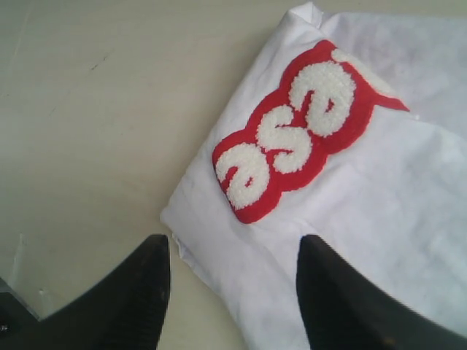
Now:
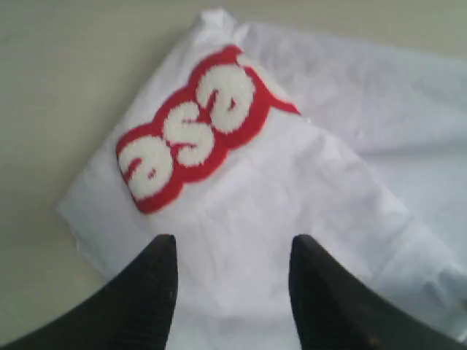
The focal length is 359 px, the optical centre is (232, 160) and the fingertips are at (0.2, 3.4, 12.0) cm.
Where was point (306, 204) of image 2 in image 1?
[423, 214]
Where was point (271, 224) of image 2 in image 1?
[382, 237]
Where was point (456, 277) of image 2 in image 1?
out of view
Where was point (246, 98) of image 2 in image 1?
[345, 97]
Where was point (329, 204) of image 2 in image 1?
[452, 214]
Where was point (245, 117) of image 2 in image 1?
[345, 117]
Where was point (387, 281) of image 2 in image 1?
out of view
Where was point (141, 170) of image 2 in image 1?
[238, 178]
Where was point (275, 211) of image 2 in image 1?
[385, 222]
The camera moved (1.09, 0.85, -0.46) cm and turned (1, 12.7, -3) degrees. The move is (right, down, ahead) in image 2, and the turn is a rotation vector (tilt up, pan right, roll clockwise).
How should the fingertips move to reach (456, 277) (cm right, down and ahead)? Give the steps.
Match in image 1: out of view, so can't triangulate
Depth: about 18.8 cm
Right of the camera: about 11.6 cm
Down from the camera: about 6.0 cm
From the fingertips = (right, down, depth) - fingertips = (11.6, 6.0, 18.8) - (0.2, 3.4, 12.0) = (11.4, 2.6, 6.8) cm
Between the fingers? no
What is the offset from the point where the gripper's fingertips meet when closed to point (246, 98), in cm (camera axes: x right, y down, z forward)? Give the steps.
Match in image 1: (345, 97)
Lens distortion: small
With the camera's turn undone = (345, 97) rotated by (-1, -12.7, 3) degrees = (265, 110)
Disparity in x = 265 - 246 = 19 px
Pixels from centre = 265 - 232 = 33 px
Depth = (focal length * move right - pixels from centre * move ahead) / disparity = (359 * 1.09 - 33 * (-0.46)) / 19 = (391.31 - (-15.18)) / 19 = 406.49 / 19 = 21.4 cm
Right of the camera = (x - centre x) * depth / focal length = (246 - 232) * 21.4 / 359 = 0.8 cm
Down from the camera = (y - centre y) * depth / focal length = (98 - 160) * 21.4 / 359 = -3.7 cm
From the fingertips = (right, down, depth) - fingertips = (0.8, -3.7, 21.4) - (0.2, 3.4, 12.0) = (0.6, -7.1, 9.4) cm
Between the fingers? no
